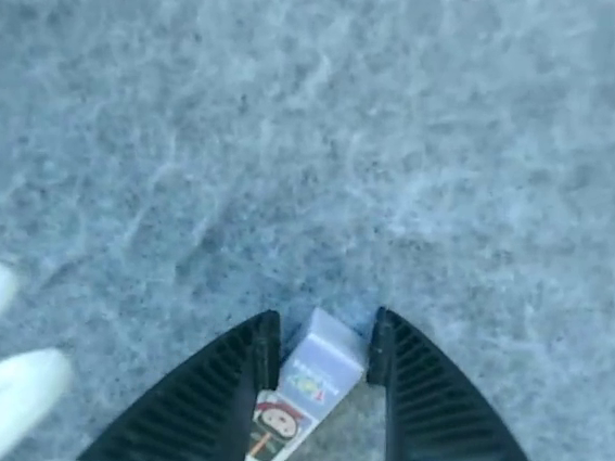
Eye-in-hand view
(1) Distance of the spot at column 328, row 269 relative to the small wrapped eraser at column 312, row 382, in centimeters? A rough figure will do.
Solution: 3 cm
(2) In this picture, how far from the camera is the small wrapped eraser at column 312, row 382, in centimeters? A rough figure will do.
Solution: 11 cm
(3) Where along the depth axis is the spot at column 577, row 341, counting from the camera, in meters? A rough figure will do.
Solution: 0.12 m
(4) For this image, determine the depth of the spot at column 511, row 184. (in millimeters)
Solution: 109 mm
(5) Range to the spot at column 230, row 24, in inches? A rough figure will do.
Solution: 4 in
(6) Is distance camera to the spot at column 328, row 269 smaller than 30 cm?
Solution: yes
